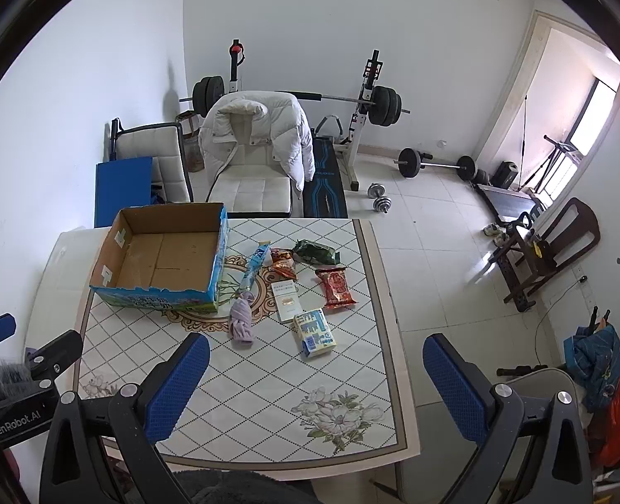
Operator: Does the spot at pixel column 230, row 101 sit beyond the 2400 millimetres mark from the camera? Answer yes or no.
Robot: no
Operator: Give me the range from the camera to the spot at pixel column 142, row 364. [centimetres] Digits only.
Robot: 46.3
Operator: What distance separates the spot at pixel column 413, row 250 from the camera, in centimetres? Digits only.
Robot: 171.7
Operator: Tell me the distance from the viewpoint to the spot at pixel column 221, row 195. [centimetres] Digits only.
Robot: 122.8
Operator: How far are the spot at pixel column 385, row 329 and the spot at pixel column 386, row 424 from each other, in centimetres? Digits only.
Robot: 23.5
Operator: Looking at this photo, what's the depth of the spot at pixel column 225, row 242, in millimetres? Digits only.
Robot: 634
